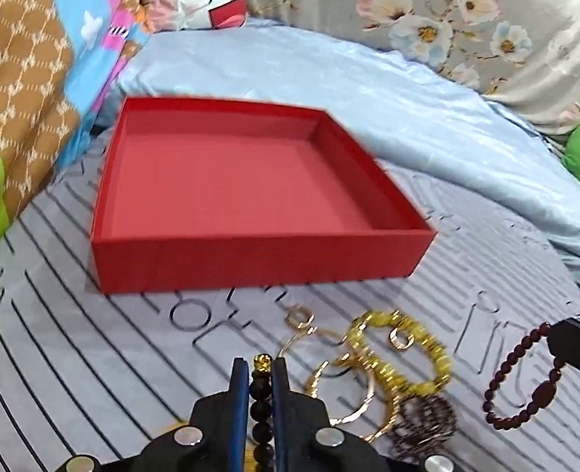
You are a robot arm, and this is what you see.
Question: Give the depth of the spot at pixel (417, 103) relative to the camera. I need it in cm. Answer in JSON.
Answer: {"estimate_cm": 67.6}

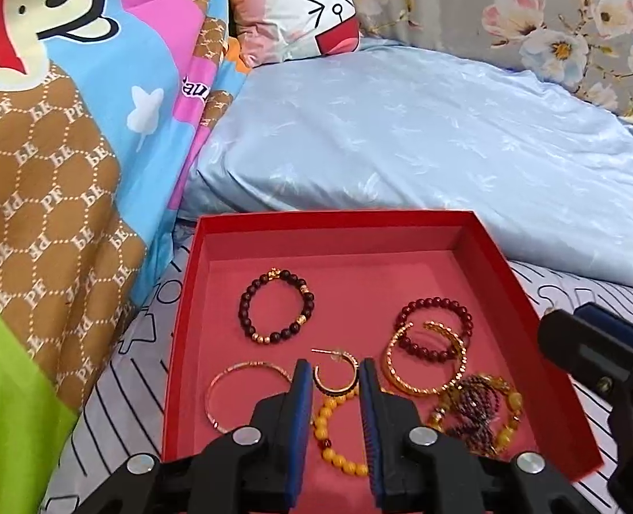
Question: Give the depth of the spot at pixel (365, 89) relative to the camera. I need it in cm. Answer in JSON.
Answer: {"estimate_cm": 56.2}

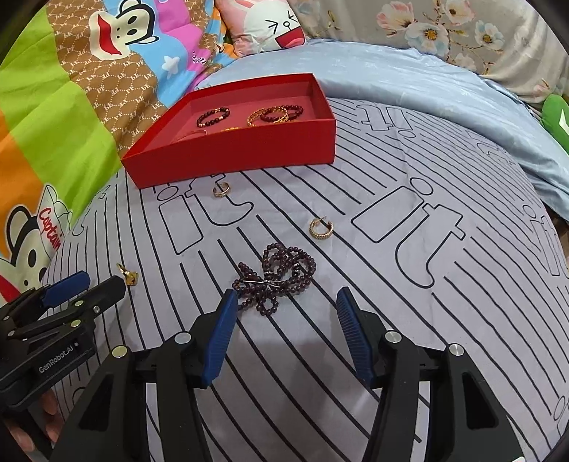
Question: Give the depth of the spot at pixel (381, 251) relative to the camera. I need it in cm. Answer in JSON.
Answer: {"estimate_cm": 15.2}

